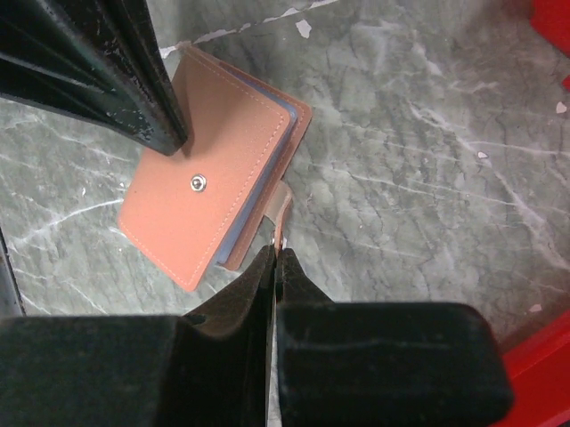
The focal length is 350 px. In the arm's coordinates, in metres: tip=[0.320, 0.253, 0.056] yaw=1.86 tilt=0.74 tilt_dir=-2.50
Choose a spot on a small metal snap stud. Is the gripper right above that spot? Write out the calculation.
Small metal snap stud: pixel (199, 180)
Spot straight below the gripper: (310, 226)
Error right in the picture ≈ -0.047 m
Error up in the picture ≈ 0.027 m
Picture right, in the arm's axes = (cos(yaw), sin(yaw)) = (cos(1.86), sin(1.86)) = (-0.285, 0.958)
Picture up, in the arm's axes = (-sin(yaw), cos(yaw)) = (-0.958, -0.285)
Move = error right × picture right + error up × picture up = -0.047 × (-0.285, 0.958) + 0.027 × (-0.958, -0.285) = (-0.012, -0.053) m
New position = tip + move = (0.320, 0.253) + (-0.012, -0.053) = (0.308, 0.200) m
Length of the move = √((-0.012)² + (-0.053)²) = 0.054 m
Lined up (within 0.02 m)? 0.054 ≥ 0.02, so no
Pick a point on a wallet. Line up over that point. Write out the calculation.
Wallet: pixel (197, 204)
Spot straight below the gripper: (310, 226)
Error right in the picture ≈ -0.048 m
Error up in the picture ≈ 0.015 m
Picture right, in the arm's axes = (cos(yaw), sin(yaw)) = (cos(1.86), sin(1.86)) = (-0.285, 0.958)
Picture up, in the arm's axes = (-sin(yaw), cos(yaw)) = (-0.958, -0.285)
Move = error right × picture right + error up × picture up = -0.048 × (-0.285, 0.958) + 0.015 × (-0.958, -0.285) = (-0.001, -0.050) m
New position = tip + move = (0.320, 0.253) + (-0.001, -0.050) = (0.319, 0.203) m
Length of the move = √((-0.001)² + (-0.050)²) = 0.050 m
Lined up before the move (within 0.02 m)? 0.050 ≥ 0.02, so no
